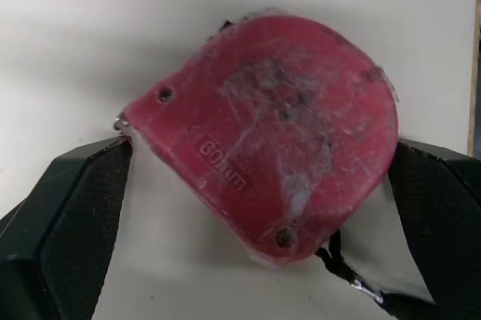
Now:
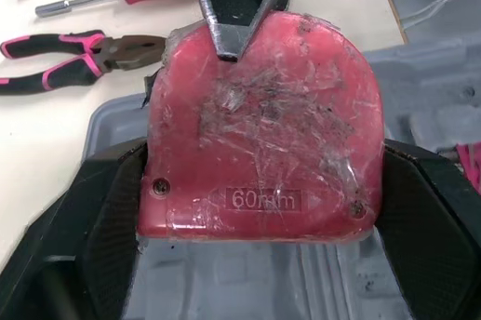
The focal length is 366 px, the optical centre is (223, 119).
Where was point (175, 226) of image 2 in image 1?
moved
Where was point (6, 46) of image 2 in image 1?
out of view
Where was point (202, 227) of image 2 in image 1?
moved
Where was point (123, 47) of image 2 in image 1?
out of view
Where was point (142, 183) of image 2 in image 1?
on the gripper
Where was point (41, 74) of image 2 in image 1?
out of view
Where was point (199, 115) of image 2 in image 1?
moved
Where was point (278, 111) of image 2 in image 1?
moved
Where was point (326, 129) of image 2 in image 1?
moved
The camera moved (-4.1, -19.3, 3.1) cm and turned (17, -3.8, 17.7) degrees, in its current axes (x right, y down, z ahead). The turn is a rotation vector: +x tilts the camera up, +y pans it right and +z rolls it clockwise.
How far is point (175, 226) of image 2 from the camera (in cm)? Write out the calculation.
Same point in image 1: it moved, so can't triangulate
Estimated depth ≈ 8.5 cm
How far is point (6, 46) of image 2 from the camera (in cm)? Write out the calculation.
Same point in image 1: out of view, so can't triangulate
Estimated depth ≈ 29.7 cm
